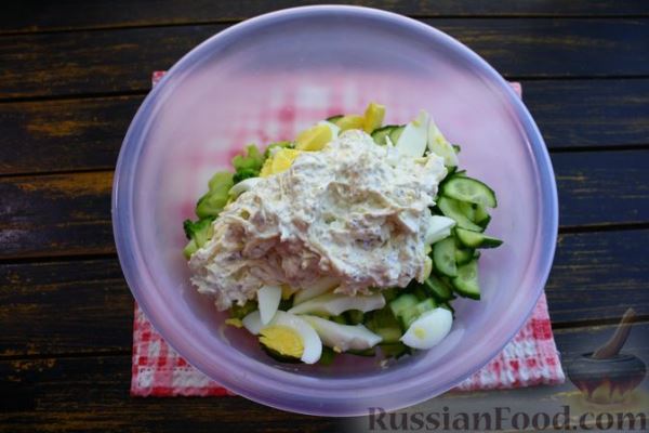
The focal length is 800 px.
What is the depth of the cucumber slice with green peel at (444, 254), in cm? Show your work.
Endpoints: (449, 237), (451, 277)
Real span ≈ 2.4 cm
Span in pixels = √((451 - 449)² + (277 - 237)²) = 40 px
Depth = focal length · real span / span in pixels = 800 · 2.4 / 40 = 48.0 cm
